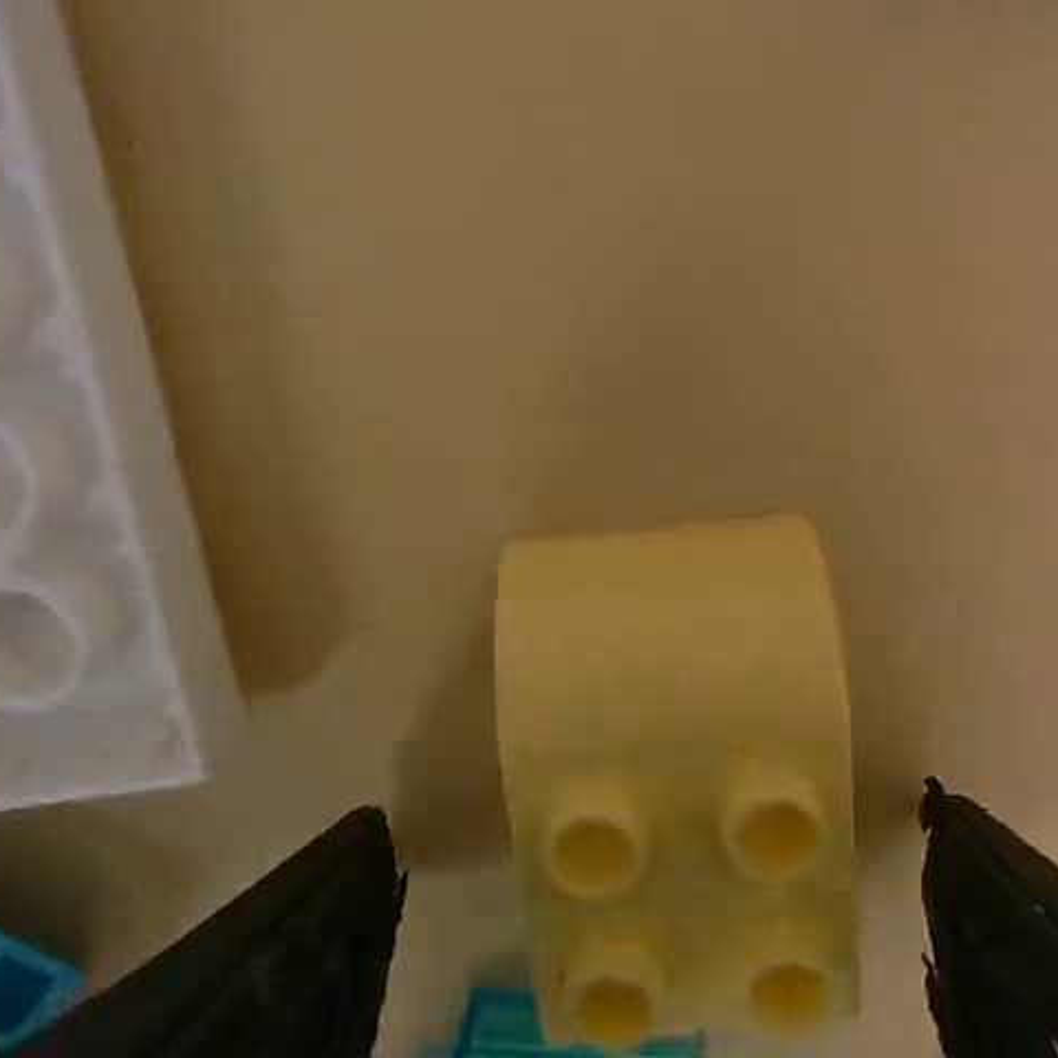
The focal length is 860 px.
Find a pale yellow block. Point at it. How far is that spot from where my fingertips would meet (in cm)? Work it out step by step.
Where the fingertips would meet: at (662, 849), depth ≈ 9.5 cm
Pale yellow block: at (675, 710), depth ≈ 7.7 cm
Ahead = object depth − fingertip depth = 7.7 − 9.5 = -1.8 cm
Right of the fingertips ≈ 0.1 cm
Down from the fingertips ≈ -1.9 cm
Total distance = √(ahead² + right² + down²) = √((-1.8)² + 0.1² + (-1.9)²) = 2.6 cm
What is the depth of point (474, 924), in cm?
10.5
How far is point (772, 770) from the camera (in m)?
0.077
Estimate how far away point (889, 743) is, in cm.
10.1
